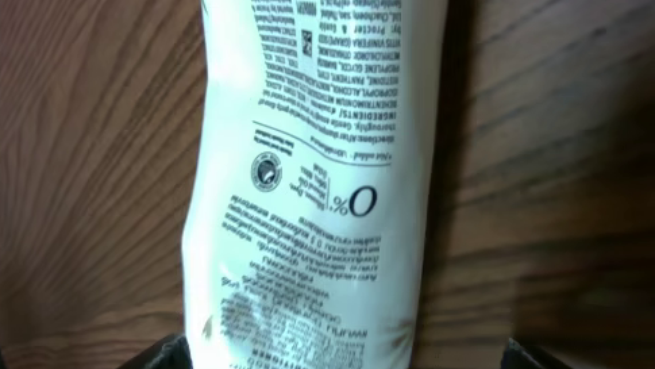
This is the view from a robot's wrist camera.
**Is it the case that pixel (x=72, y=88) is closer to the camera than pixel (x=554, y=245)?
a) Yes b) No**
b)

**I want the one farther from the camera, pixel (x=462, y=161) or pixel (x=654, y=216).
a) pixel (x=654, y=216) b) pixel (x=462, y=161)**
b)

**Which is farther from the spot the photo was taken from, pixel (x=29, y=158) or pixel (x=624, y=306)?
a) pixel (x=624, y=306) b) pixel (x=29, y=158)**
b)

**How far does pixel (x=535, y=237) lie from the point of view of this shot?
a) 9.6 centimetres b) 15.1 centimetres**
a)

